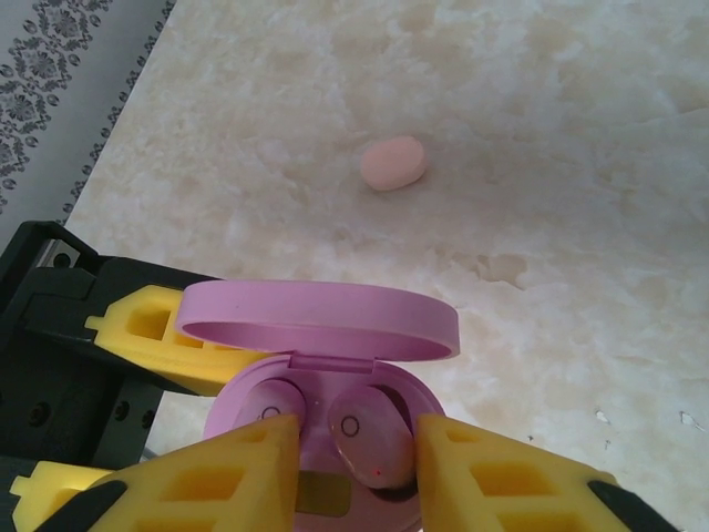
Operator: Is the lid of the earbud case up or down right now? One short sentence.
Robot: The lid is open.
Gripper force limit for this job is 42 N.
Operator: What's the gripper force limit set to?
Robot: 42 N
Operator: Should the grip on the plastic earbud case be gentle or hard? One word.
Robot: Gentle
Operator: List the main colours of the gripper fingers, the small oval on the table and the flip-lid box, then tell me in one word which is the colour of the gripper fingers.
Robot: Yellow
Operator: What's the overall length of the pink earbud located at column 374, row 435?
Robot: Roughly 2.4 centimeters.
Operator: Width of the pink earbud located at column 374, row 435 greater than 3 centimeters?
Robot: No.
